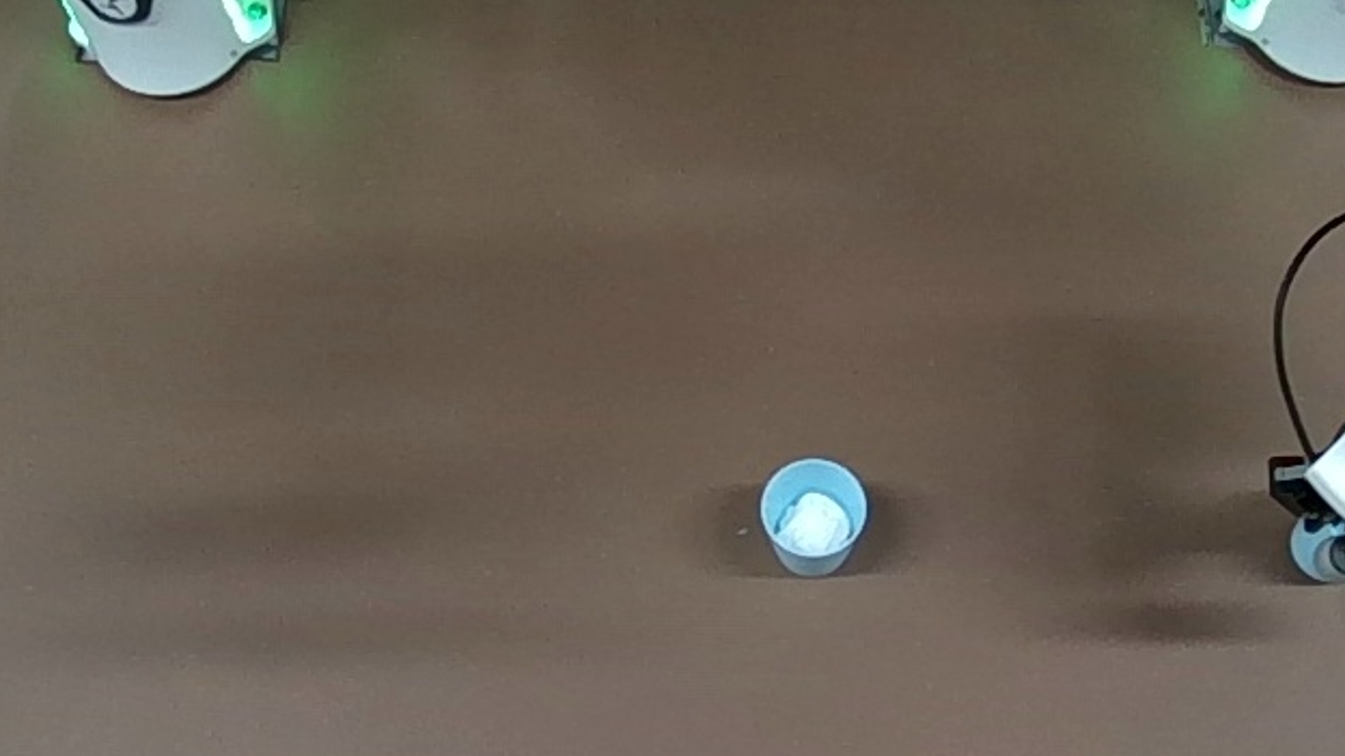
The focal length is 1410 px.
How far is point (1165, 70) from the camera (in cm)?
126.4
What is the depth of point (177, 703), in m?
1.089
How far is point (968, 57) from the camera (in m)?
1.272
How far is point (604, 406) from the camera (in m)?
1.163
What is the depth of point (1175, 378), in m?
1.166
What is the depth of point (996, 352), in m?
1.173
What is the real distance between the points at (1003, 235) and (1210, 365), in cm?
20.6
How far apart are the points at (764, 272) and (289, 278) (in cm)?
40.9
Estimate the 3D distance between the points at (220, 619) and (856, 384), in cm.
54.6
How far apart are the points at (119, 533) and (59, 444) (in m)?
0.100
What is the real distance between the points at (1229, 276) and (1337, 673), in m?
0.348
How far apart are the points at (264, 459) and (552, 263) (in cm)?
29.3
